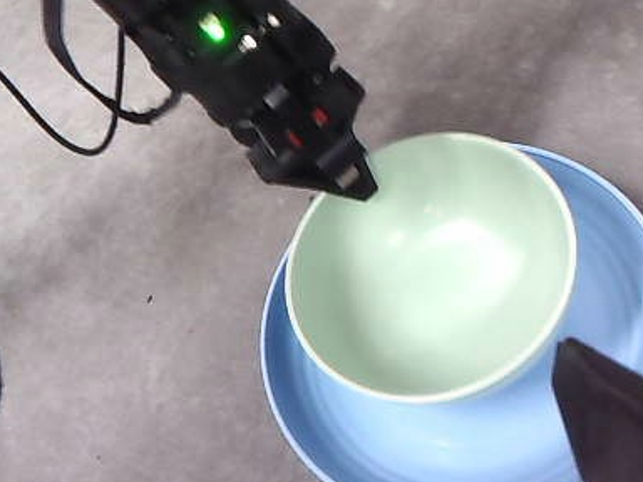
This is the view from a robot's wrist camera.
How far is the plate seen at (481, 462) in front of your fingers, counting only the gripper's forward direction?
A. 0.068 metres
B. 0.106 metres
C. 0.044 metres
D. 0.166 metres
D
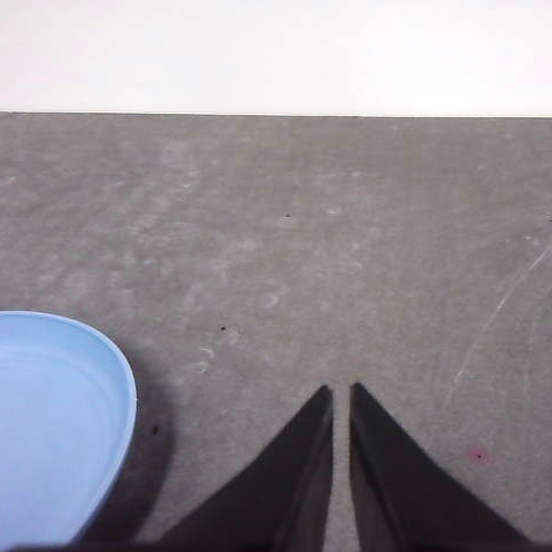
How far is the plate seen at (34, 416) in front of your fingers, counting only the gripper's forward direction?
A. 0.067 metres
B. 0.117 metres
B
